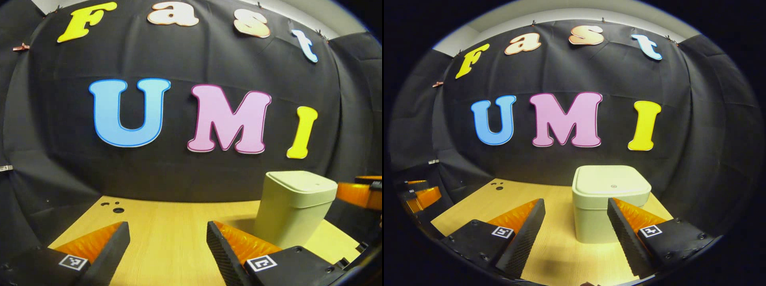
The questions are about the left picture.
How long would a straight line from the bin at [290, 208] to the black cloth wall at [197, 177] be?
(A) 361.4 centimetres
(B) 46.6 centimetres
(C) 182.5 centimetres
(D) 92.2 centimetres
(B) 46.6 centimetres
Need the closer of the bin at [290, 208] and the black cloth wall at [197, 177] to the camera.
(A) the black cloth wall
(B) the bin
(B) the bin
Give me the range from the camera to the spot at [285, 240].
(A) 62.4 centimetres
(B) 221.9 centimetres
(C) 117.7 centimetres
(D) 33.1 centimetres
(D) 33.1 centimetres
Along the viewing direction, how far away is the spot at [78, 225]?
(A) 28.7 centimetres
(B) 72.5 centimetres
(C) 115.2 centimetres
(D) 45.6 centimetres
(D) 45.6 centimetres
